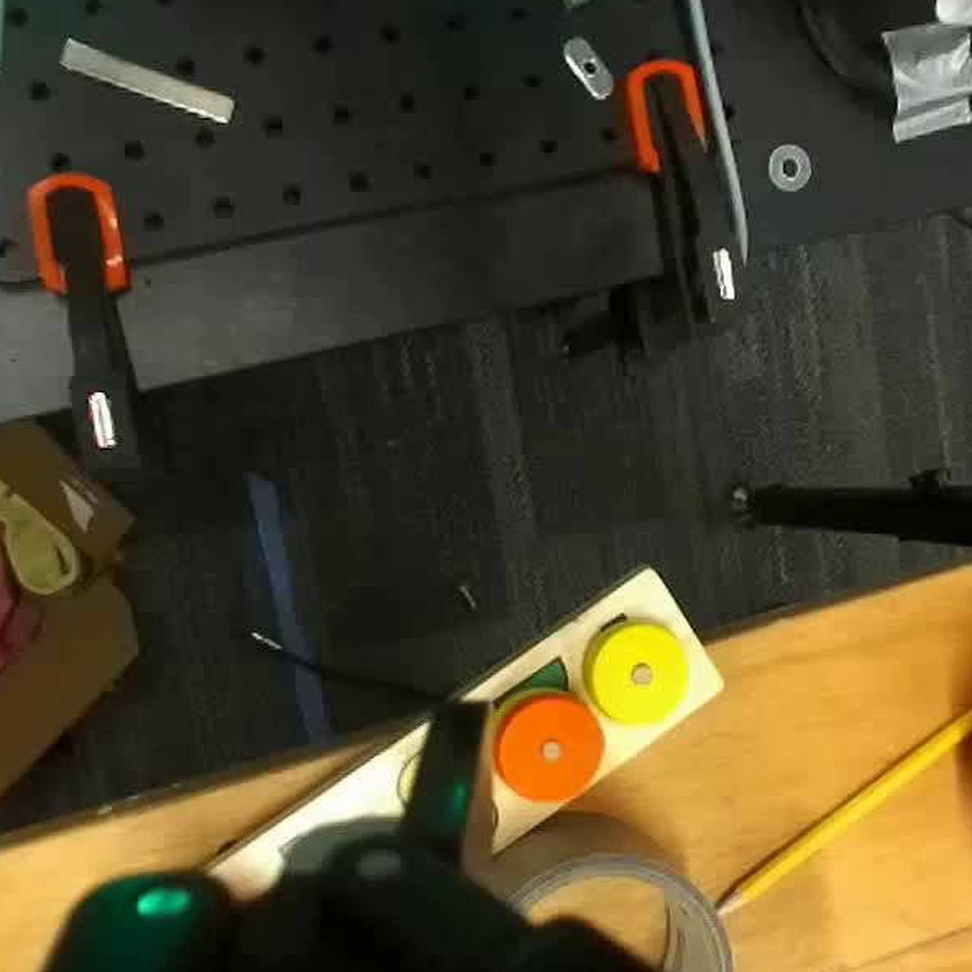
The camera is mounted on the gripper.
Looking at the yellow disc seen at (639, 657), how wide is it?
3.6 cm
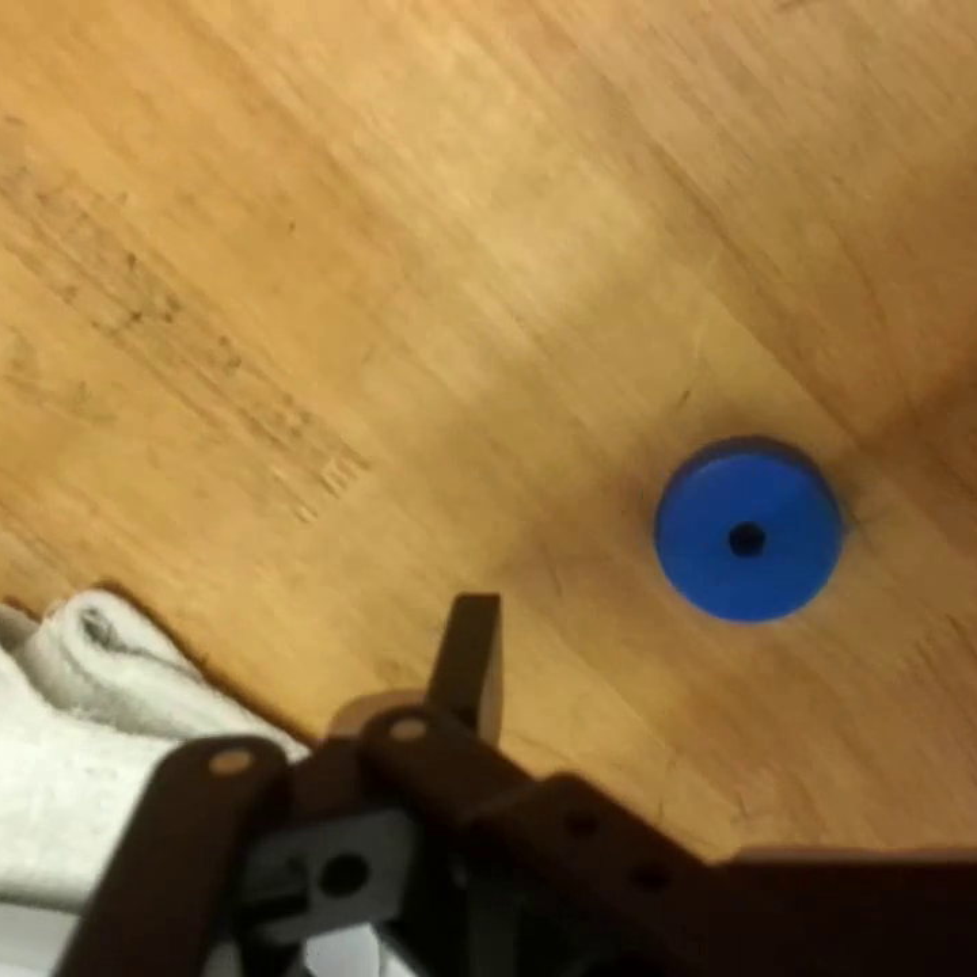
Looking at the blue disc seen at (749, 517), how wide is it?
3.8 cm
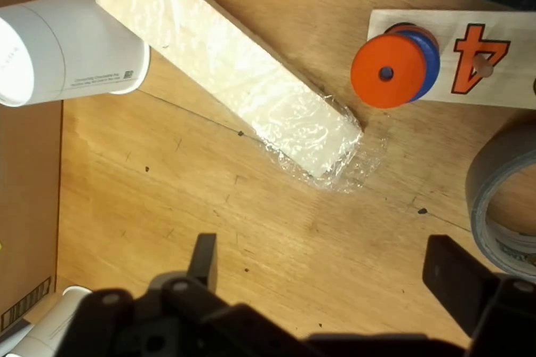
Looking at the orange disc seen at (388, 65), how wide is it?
3.7 cm
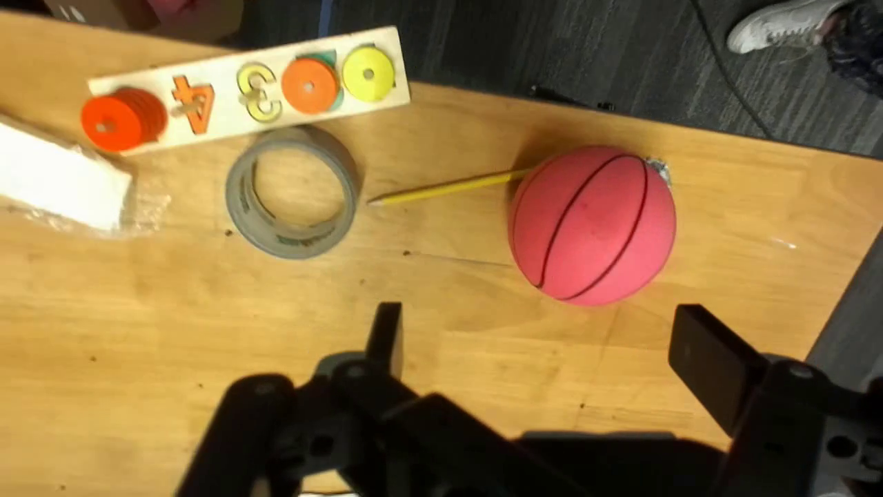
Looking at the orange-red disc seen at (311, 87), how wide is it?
3.8 cm
